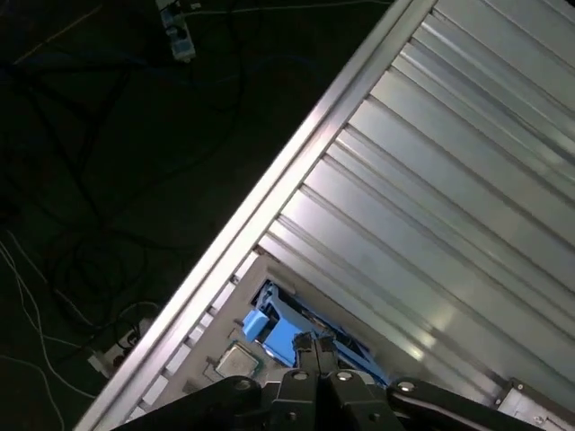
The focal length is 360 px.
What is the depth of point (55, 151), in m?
1.18
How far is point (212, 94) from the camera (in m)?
1.21
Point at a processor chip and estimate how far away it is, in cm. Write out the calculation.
Position in the image: (236, 363)
Edges: (223, 355), (252, 375)
Size in pixels = √((252 - 223)² + (375 - 355)²) = 35 px
Actual size ≈ 3.4 cm
Distance = focal length · actual size / size in pixels = 360 · 3.4 / 35 = 35.0 cm
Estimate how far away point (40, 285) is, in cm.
117.7
